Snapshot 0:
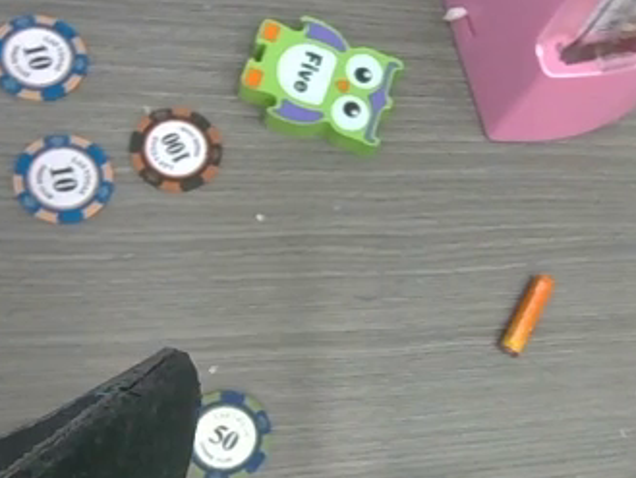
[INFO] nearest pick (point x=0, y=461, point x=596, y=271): point x=0, y=461
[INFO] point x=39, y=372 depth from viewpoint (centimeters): 37.2
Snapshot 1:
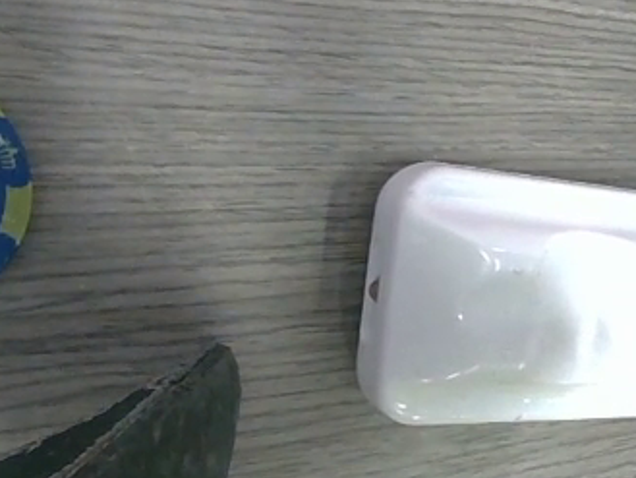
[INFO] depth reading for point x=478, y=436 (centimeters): 17.7
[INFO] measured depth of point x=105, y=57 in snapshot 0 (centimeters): 40.8
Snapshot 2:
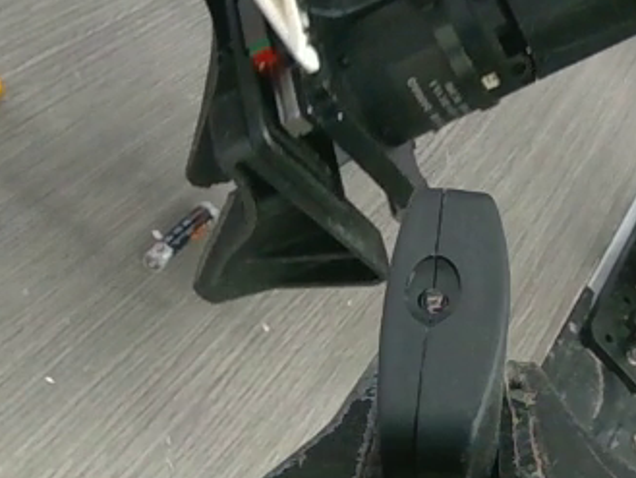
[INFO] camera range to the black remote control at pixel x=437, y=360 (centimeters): 8.5
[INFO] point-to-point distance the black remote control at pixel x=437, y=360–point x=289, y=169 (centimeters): 17.1
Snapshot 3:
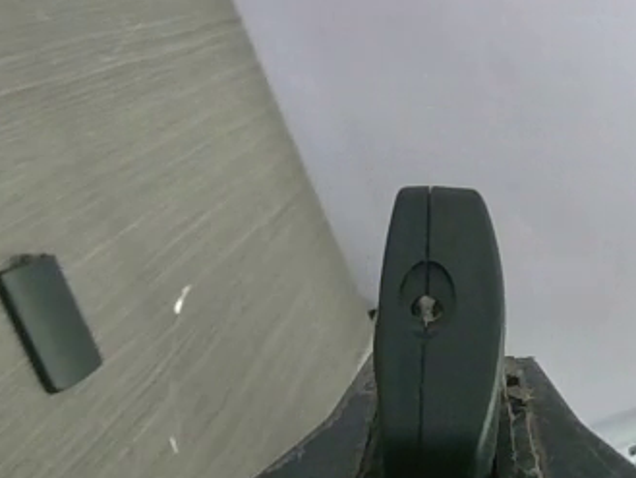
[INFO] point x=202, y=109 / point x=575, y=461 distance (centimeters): 54.7
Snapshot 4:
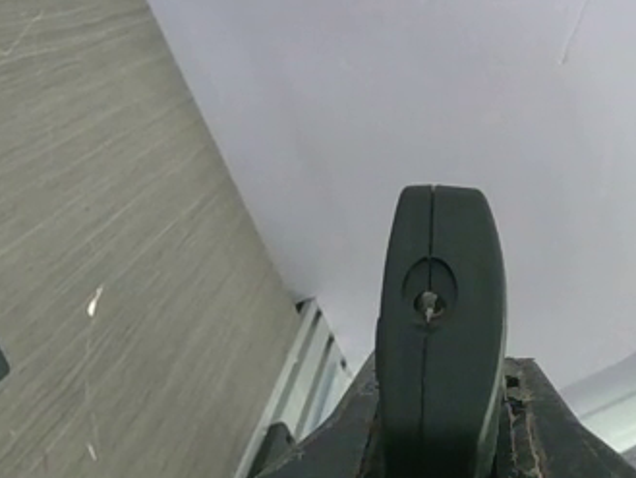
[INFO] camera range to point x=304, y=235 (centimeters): 81.0
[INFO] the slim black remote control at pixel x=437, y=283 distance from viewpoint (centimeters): 9.0
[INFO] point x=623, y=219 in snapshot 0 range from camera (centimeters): 43.1
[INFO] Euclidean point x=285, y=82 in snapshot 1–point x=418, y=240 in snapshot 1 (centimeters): 3.7
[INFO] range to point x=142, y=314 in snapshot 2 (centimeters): 36.4
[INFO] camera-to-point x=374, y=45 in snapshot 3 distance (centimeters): 75.1
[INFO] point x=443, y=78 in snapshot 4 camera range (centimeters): 74.1
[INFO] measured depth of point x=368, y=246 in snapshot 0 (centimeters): 40.6
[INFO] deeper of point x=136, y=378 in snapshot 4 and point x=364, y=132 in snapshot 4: point x=364, y=132 in snapshot 4
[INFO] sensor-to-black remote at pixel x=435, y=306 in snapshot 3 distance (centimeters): 8.9
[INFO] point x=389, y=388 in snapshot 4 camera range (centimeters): 8.5
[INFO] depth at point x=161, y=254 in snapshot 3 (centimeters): 50.1
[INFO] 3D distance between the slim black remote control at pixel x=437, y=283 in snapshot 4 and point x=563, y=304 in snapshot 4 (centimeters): 74.3
